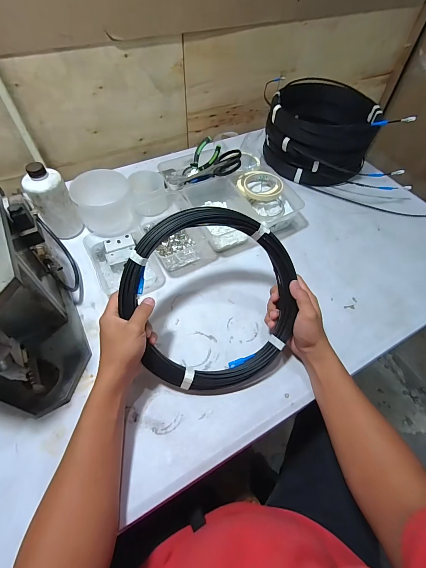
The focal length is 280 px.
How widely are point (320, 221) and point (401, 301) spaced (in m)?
0.254

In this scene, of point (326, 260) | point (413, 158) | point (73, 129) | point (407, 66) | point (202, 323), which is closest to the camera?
point (202, 323)

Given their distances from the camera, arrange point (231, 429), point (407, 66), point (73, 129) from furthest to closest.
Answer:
point (407, 66) > point (73, 129) > point (231, 429)

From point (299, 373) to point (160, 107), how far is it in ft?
2.758

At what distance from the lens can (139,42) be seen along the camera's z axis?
70.3 centimetres

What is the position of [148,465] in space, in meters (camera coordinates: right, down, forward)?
(-0.090, 0.254, 0.402)

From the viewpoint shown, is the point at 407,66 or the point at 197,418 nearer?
the point at 197,418

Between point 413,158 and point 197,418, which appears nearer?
point 197,418

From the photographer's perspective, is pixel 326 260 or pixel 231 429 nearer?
pixel 231 429

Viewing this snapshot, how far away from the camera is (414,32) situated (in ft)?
3.366

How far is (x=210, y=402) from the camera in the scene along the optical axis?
0.452 metres

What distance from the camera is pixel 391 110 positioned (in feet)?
4.012

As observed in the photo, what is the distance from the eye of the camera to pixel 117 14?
637mm

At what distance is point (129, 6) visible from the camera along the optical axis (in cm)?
63.7

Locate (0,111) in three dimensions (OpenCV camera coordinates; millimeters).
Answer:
(-511, -416, 677)

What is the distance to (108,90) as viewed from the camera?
0.749 m

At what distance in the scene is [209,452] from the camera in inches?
16.13

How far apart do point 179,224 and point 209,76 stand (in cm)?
66.8

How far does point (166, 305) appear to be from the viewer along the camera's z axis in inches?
21.92

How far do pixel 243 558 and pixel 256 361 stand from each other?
232mm

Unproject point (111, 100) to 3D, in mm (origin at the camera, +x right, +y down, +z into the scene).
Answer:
(-279, -507, 768)

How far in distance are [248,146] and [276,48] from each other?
1.430 ft

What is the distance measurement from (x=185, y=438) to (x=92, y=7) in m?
0.883
